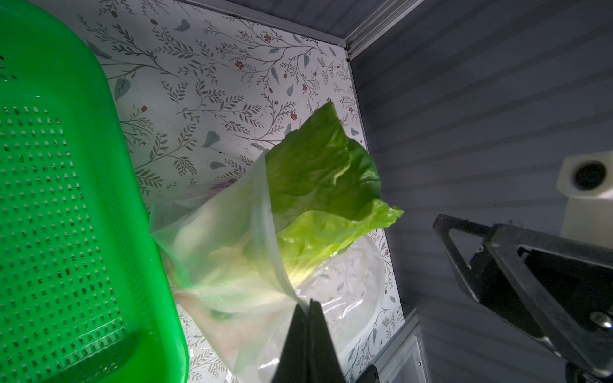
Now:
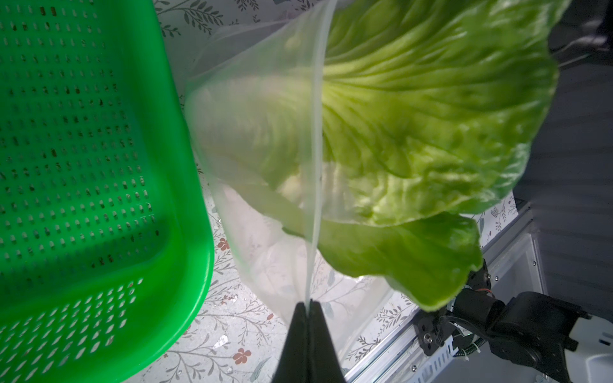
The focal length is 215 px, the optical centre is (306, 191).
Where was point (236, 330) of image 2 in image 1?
out of view
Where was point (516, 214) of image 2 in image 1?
[403, 321]
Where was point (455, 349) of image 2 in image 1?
out of view
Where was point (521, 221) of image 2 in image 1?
[408, 326]
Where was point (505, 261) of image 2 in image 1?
[395, 365]
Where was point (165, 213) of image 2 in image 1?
[54, 368]
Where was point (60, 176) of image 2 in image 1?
out of view
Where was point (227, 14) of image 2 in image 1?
[166, 178]
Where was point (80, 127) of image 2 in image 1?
out of view
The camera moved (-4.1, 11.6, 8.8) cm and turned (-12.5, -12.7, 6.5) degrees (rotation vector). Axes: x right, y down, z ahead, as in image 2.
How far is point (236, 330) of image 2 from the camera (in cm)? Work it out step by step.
Match in image 1: out of view, so can't triangulate
Depth ~ 24.4 cm
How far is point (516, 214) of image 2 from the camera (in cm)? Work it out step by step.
Match in image 1: (403, 321)
Lens distortion: small, but non-square pixels can throw off triangulation
Depth ~ 46.7 cm
